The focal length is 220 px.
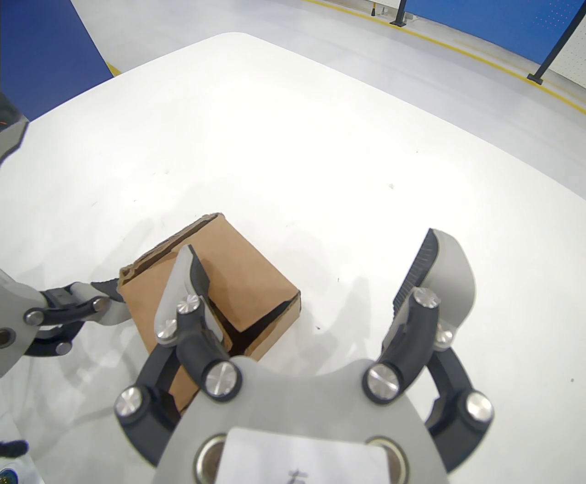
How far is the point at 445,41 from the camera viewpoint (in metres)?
2.193

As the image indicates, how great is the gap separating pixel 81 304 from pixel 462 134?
48.8 cm

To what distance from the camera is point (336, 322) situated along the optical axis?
0.646ft

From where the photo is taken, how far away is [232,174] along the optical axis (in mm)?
275

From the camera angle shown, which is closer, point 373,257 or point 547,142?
point 373,257

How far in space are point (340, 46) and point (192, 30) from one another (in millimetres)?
1550

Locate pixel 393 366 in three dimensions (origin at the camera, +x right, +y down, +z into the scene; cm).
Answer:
(2.7, 4.0, 6.5)

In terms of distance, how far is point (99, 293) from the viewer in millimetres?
142

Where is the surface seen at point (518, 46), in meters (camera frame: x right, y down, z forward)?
(1.944, -1.702, 1.801)

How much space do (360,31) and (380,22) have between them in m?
0.446

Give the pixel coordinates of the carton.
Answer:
(248, 274)

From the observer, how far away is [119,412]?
0.197 feet

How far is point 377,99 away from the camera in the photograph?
0.373 metres

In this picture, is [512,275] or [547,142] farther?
[547,142]

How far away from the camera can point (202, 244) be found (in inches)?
5.75

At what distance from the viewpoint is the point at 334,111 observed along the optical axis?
0.351 meters

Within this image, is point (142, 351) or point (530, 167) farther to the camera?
point (530, 167)

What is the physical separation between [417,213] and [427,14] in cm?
326.2
